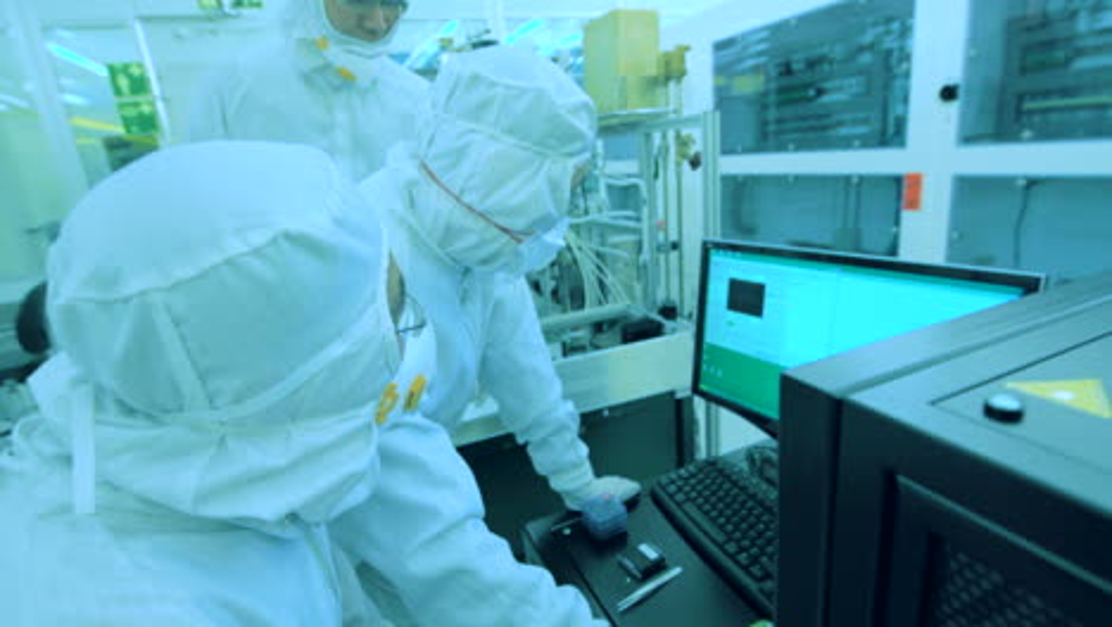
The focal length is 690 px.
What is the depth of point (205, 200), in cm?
48.3
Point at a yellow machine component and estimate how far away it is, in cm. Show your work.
Location: (623, 60)
Edges: (621, 10), (626, 110)
Size in the image = √((626 - 621)² + (110 - 10)²) = 100 px
Actual size ≈ 21.9 cm
Distance = focal length × actual size / size in the image = 690 × 21.9 / 100 = 151.1 cm
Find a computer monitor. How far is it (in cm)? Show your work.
Location: (816, 312)
Edges: (697, 338), (1039, 276)
Size in the image = √((1039 - 697)² + (338 - 276)²) = 348 px
Actual size ≈ 43.7 cm
Distance = focal length × actual size / size in the image = 690 × 43.7 / 348 = 86.6 cm
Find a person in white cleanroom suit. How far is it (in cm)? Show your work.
Location: (490, 243)
Edges: (471, 53), (566, 504)
Size in the image = √((566 - 471)² + (504 - 53)²) = 461 px
Actual size ≈ 61.7 cm
Distance = focal length × actual size / size in the image = 690 × 61.7 / 461 = 92.3 cm
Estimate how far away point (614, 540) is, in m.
0.864
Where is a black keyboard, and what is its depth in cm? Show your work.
Location: (728, 521)
Edges: (690, 464), (775, 604)
Size in the image = √((775 - 690)² + (604 - 464)²) = 164 px
Actual size ≈ 20.2 cm
Distance = focal length × actual size / size in the image = 690 × 20.2 / 164 = 85.0 cm
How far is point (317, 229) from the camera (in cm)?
51.2
